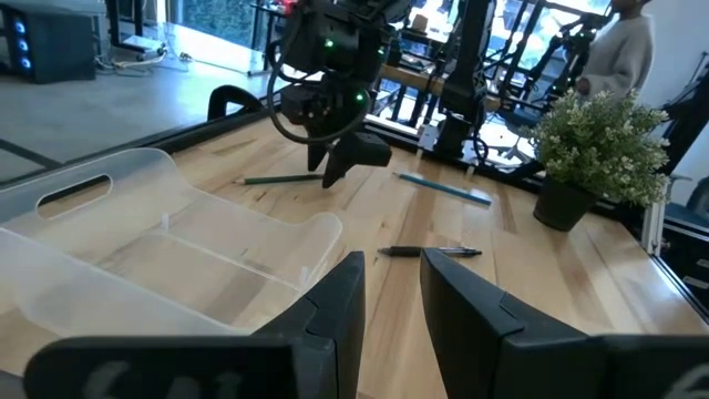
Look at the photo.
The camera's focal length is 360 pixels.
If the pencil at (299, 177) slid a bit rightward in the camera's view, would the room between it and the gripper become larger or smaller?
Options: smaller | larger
smaller
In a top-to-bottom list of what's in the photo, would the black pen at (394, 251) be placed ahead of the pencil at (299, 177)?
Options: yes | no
no
